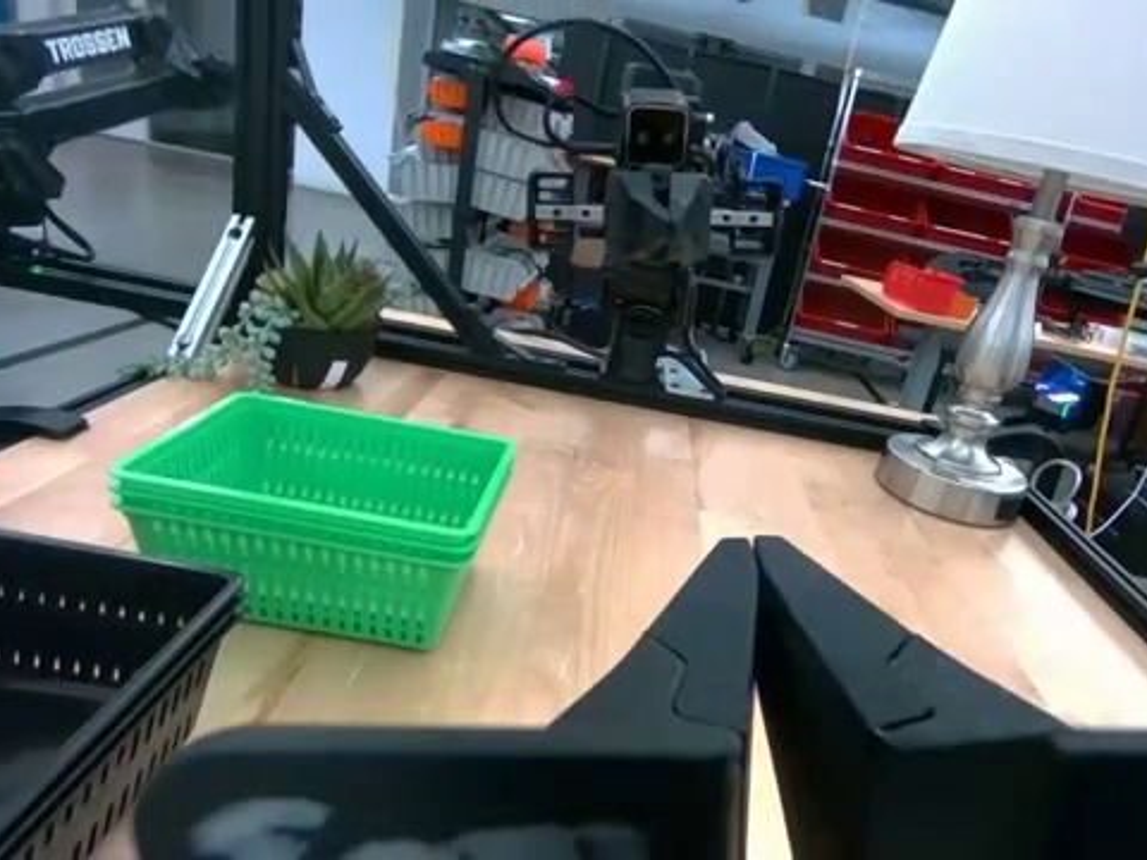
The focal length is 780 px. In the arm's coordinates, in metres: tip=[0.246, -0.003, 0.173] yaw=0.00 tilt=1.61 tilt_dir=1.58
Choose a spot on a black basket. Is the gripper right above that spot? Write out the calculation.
Black basket: at (60, 631)
Spot straight below the gripper: below the picture
Gap right in the picture ≈ -0.203 m
Gap up in the picture ≈ 0.136 m
Picture right, in the arm's axes = (cos(yaw), sin(yaw)) = (cos(0.00), sin(0.00)) = (1.000, 0.000)
Picture up, in the arm's axes = (-sin(yaw), cos(yaw)) = (0.000, 1.000)
Move = gap right × picture right + gap up × picture up = -0.203 × (1.000, 0.000) + 0.136 × (0.000, 1.000) = (-0.203, 0.136) m
New position = tip + move = (0.246, -0.003) + (-0.203, 0.136) = (0.043, 0.133) m
Distance to move = √((-0.203)² + 0.136²) = 0.244 m
Lined up (within 0.02 m)? 0.244 ≥ 0.02, so no
